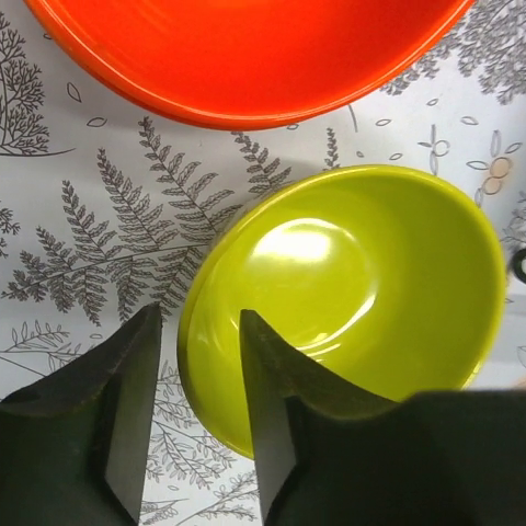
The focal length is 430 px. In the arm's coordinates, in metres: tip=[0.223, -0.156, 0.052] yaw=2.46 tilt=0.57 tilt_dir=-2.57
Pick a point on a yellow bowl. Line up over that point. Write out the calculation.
Yellow bowl: at (373, 265)
Where the gripper would land: (184, 283)
Gap right in the picture ≈ 0.076 m
Gap up in the picture ≈ 0.008 m
Picture right, in the arm's axes = (cos(yaw), sin(yaw)) = (cos(2.46), sin(2.46)) = (-0.777, 0.630)
Picture up, in the arm's axes = (-sin(yaw), cos(yaw)) = (-0.630, -0.777)
Move = gap right × picture right + gap up × picture up = 0.076 × (-0.777, 0.630) + 0.008 × (-0.630, -0.777) = (-0.064, 0.042) m
Target = tip + move = (0.223, -0.156) + (-0.064, 0.042) = (0.159, -0.114) m
Distance to move = √((-0.064)² + 0.042²) = 0.077 m
Lined up already (within 0.02 m)? 0.077 ≥ 0.02, so no
